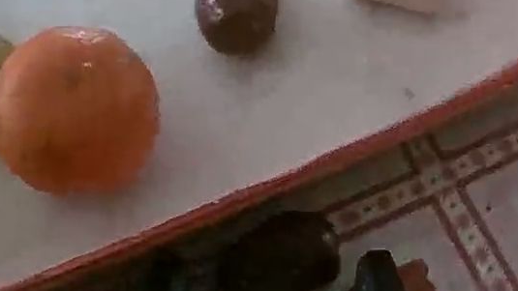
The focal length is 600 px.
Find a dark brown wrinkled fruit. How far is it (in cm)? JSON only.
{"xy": [288, 256], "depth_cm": 11.9}
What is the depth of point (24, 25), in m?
0.153
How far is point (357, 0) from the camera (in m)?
0.163
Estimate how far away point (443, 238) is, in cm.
13.4
